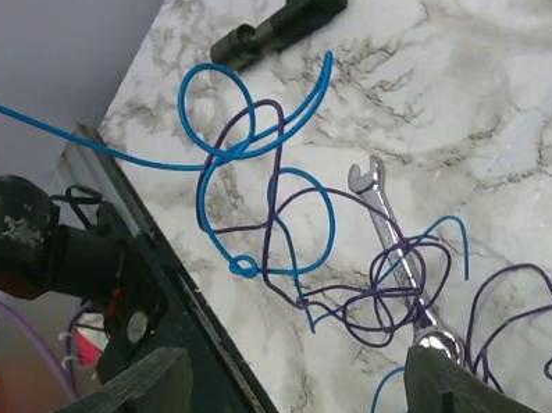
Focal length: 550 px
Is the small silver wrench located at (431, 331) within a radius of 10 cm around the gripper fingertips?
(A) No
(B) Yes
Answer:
(A)
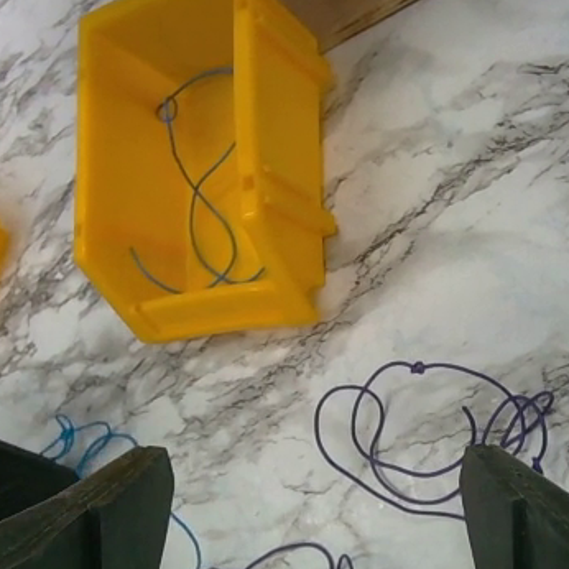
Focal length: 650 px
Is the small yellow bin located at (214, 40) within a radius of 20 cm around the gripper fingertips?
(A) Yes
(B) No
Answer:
(B)
